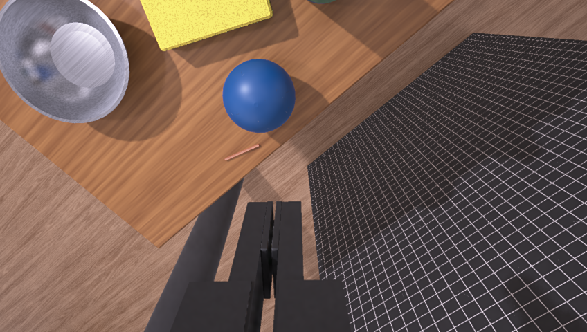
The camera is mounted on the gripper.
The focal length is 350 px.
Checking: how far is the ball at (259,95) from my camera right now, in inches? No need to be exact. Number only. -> 12
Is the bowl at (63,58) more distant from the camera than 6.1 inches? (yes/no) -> Yes
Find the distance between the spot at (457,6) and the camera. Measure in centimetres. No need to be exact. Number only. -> 117
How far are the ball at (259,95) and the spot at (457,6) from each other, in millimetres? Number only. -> 1147
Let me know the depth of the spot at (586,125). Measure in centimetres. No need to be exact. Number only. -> 58
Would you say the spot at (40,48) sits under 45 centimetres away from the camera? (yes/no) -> Yes
